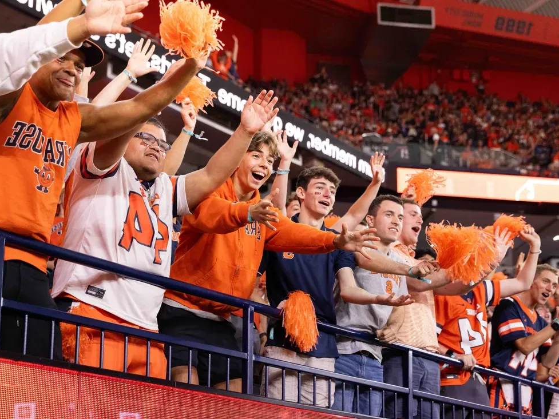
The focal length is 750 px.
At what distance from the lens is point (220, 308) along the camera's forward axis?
3215 millimetres

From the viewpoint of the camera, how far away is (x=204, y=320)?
10.4 ft

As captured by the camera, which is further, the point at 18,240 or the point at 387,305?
the point at 387,305

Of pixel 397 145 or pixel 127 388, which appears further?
pixel 397 145

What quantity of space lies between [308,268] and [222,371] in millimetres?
767

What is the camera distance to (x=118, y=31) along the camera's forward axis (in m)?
2.19

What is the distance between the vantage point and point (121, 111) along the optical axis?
8.49 feet

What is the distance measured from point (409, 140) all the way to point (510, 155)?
2209 millimetres

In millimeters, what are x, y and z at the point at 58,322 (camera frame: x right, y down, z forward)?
(-696, 356, 2375)

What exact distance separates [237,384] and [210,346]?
0.45 m

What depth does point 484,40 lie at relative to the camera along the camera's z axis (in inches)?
881

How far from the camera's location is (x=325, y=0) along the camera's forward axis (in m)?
19.2

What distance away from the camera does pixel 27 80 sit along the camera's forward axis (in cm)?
216

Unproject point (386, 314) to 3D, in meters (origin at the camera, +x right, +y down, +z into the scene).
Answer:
(0.57, 0.56, 4.00)

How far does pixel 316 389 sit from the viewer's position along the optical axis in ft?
11.2

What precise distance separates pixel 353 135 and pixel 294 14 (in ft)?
14.5

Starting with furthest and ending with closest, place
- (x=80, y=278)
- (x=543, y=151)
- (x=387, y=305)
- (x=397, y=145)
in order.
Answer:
1. (x=543, y=151)
2. (x=397, y=145)
3. (x=387, y=305)
4. (x=80, y=278)

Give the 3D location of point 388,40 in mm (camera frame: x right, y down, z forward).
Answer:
(2922, -4536, 20182)

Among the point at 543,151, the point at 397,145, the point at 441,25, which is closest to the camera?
the point at 397,145

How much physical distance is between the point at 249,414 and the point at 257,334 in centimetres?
122

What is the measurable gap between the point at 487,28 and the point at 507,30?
77cm

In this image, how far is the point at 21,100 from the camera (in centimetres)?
237

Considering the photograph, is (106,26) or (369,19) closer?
(106,26)
